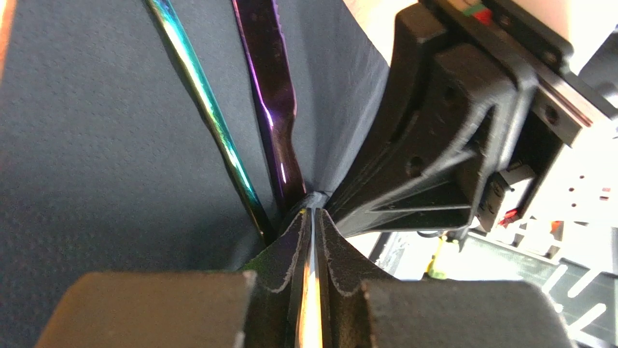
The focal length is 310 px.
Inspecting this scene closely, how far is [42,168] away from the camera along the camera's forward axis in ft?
0.21

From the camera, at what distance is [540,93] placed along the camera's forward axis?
3.41 inches

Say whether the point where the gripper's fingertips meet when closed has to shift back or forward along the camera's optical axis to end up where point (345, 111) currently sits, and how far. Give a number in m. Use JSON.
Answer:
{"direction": "forward", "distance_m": 0.027}

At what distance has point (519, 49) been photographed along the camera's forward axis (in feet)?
0.30

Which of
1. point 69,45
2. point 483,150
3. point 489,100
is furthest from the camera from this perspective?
point 483,150

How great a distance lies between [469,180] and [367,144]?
4.6 centimetres

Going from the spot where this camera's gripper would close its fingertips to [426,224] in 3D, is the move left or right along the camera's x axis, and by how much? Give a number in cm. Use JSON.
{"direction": "right", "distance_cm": 6.2}

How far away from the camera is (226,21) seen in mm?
92

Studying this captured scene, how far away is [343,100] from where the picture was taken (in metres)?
0.17

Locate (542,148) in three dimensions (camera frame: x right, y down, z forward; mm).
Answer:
(80, -10, 108)

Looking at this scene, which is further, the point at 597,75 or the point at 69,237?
the point at 597,75

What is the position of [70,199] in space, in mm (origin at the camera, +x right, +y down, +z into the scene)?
(-55, 5, 70)

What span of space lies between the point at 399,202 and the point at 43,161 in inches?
5.27

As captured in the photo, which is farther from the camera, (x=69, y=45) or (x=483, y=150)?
(x=483, y=150)

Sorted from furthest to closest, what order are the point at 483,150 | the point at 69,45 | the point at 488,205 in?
the point at 488,205, the point at 483,150, the point at 69,45

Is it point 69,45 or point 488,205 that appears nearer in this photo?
point 69,45

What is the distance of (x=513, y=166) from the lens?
0.12 m

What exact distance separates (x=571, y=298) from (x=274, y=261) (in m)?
4.90

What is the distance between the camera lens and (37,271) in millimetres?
69

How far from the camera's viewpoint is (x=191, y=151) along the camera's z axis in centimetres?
9.5

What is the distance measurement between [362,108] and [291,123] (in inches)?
3.17

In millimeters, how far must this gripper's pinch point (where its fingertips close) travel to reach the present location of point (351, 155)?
66

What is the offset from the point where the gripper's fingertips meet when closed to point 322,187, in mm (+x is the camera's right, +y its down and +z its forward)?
(6, -13, 29)

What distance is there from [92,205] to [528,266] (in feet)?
15.96

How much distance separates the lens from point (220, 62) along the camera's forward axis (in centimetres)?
9.4

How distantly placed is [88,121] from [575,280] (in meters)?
5.01

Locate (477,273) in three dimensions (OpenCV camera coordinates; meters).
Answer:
(2.108, 1.232, 3.991)
